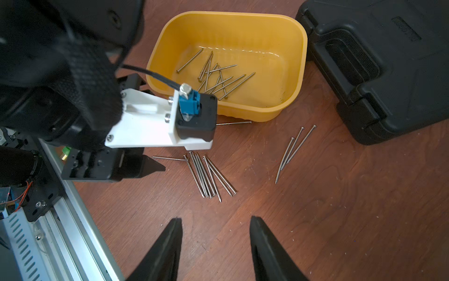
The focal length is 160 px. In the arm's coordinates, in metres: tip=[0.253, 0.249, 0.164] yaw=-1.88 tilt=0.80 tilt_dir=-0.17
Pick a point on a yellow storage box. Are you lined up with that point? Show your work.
Yellow storage box: pixel (301, 73)
Spot straight below the gripper: (230, 207)
Offset right in the picture ≈ 0.102 m
Offset up in the picture ≈ 0.166 m
Picture right, in the arm's axes = (cos(yaw), sin(yaw)) = (cos(-1.88), sin(-1.88)) = (-0.304, -0.953)
Picture up, in the arm's axes = (-sin(yaw), cos(yaw)) = (0.953, -0.304)
Move = offset right × picture right + offset up × picture up = 0.102 × (-0.304, -0.953) + 0.166 × (0.953, -0.304) = (0.127, -0.148) m
New position = tip + move = (0.253, 0.249) + (0.127, -0.148) = (0.380, 0.101) m
Length of the move = √(0.127² + (-0.148)²) = 0.195 m
Lined up (within 0.02 m)? 0.195 ≥ 0.02, so no
